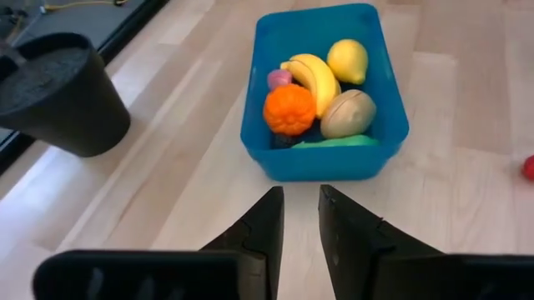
In this image, is the lemon at (347,61) narrower than 60 mm? Answer in JSON.
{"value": true}
I want to know how far the banana at (313,77) is from the camera. [millimeters] Answer in JSON.
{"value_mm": 279}
What depth does the camera see the lemon at (347,61) at? [millimeters] Answer in JSON.
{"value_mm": 275}
Compute the depth of the dark pot at (62,99) in camera coordinates. [millimeters] Answer in JSON.
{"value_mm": 240}
